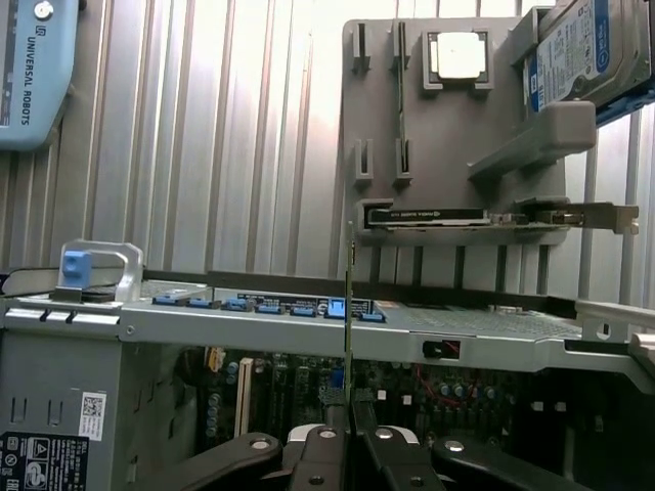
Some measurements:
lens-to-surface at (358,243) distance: 15.0 inches
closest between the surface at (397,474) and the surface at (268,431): The surface at (397,474)
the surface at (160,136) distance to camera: 15.3 inches
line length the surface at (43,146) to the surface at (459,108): 15.3 inches
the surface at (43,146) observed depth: 14.6 inches
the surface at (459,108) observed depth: 14.8 inches
